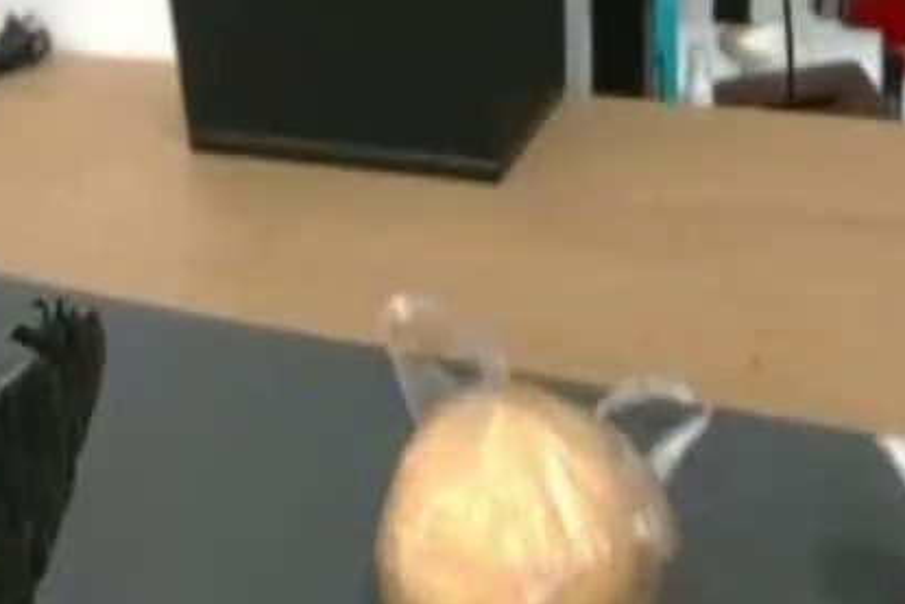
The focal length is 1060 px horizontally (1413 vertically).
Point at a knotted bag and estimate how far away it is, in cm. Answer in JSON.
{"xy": [524, 546], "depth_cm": 28.5}
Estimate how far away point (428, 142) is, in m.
0.572
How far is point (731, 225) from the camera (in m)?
0.520
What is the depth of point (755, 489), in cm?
36.7
